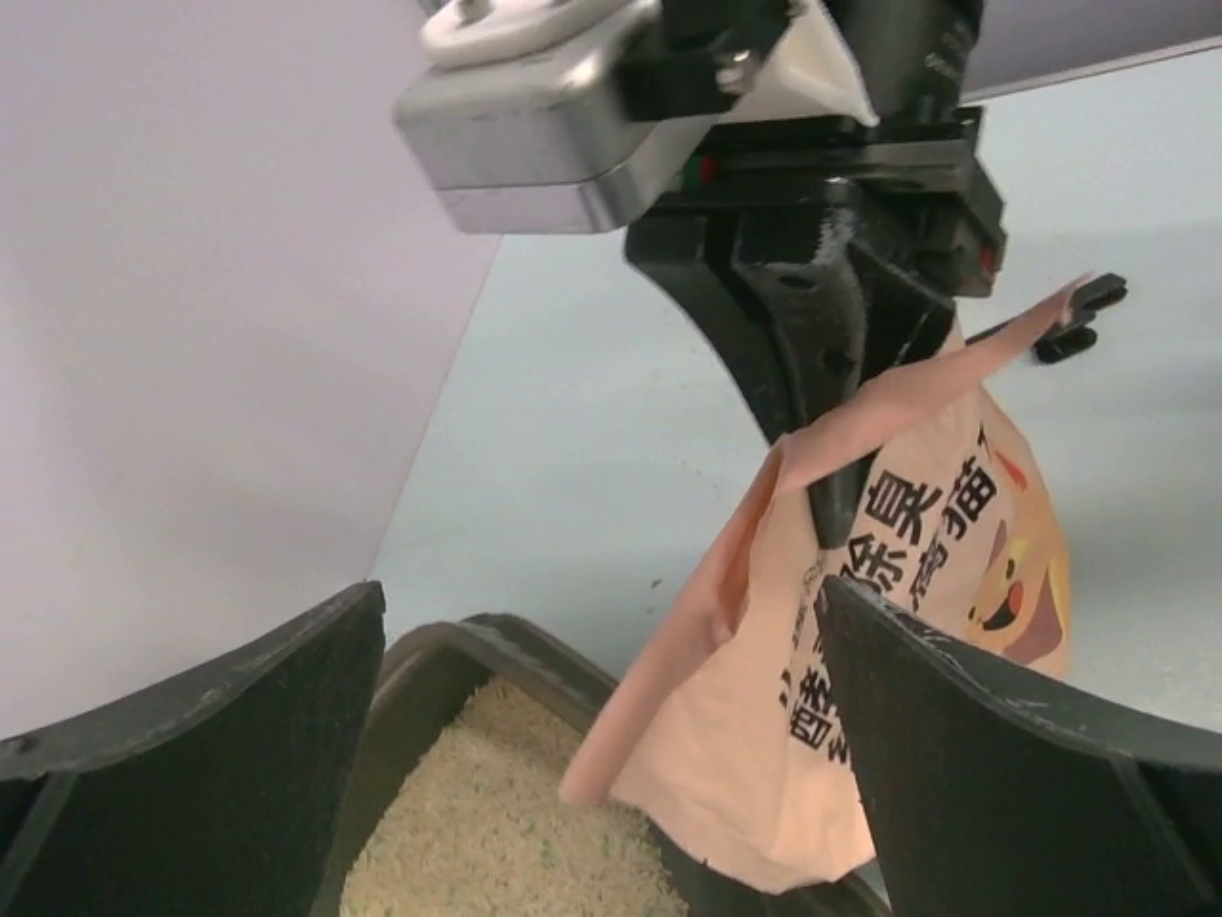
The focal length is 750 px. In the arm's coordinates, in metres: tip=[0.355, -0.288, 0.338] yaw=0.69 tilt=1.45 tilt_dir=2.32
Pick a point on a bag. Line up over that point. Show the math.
Bag: at (718, 740)
Going straight down, the gripper lands at: (694, 622)
Error right in the image ≈ -0.007 m (measured in the arm's xy plane; from this camera angle, the point appears right of the landing spot)
Error up in the image ≈ -0.021 m
Image right, in the arm's axes = (cos(yaw), sin(yaw)) = (cos(0.69), sin(0.69)) = (0.771, 0.637)
Image up, in the arm's axes = (-sin(yaw), cos(yaw)) = (-0.637, 0.771)
Move = error right × image right + error up × image up = -0.007 × (0.771, 0.637) + (-0.021) × (-0.637, 0.771) = (0.008, -0.021) m
New position = tip + move = (0.355, -0.288) + (0.008, -0.021) = (0.363, -0.309) m
Distance to move = √(0.008² + (-0.021)²) = 0.022 m
Already lined up (within 0.02 m)? 0.022 ≥ 0.02, so no
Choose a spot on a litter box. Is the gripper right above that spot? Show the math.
Litter box: at (440, 663)
Going straight down, the gripper lands at: (694, 622)
Error right in the image ≈ -0.275 m
Error up in the image ≈ 0.088 m (measured in the arm's xy plane; from this camera angle, the point appears below the landing spot)
Image right, in the arm's axes = (cos(yaw), sin(yaw)) = (cos(0.69), sin(0.69)) = (0.771, 0.637)
Image up, in the arm's axes = (-sin(yaw), cos(yaw)) = (-0.637, 0.771)
Move = error right × image right + error up × image up = -0.275 × (0.771, 0.637) + 0.088 × (-0.637, 0.771) = (-0.268, -0.107) m
New position = tip + move = (0.355, -0.288) + (-0.268, -0.107) = (0.087, -0.395) m
Distance to move = √((-0.268)² + (-0.107)²) = 0.289 m
Lined up (within 0.02 m)? 0.289 ≥ 0.02, so no
